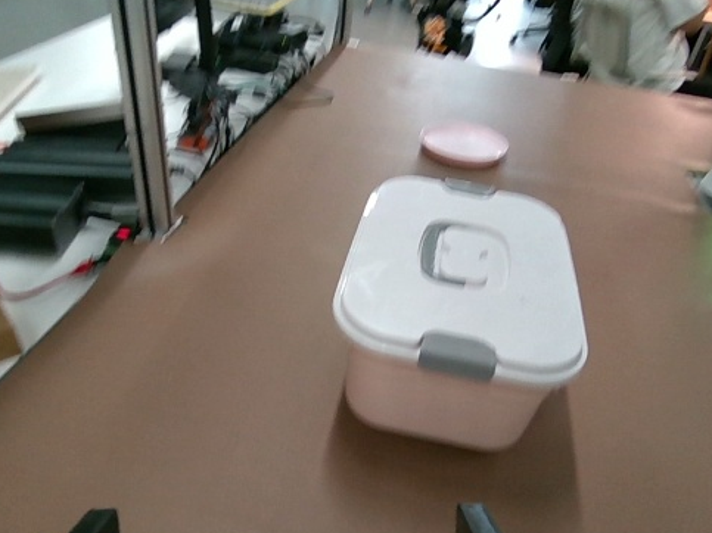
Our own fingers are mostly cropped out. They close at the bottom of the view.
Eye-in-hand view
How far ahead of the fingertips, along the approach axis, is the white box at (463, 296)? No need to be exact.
15 in
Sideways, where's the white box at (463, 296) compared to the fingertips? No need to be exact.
right 5 in
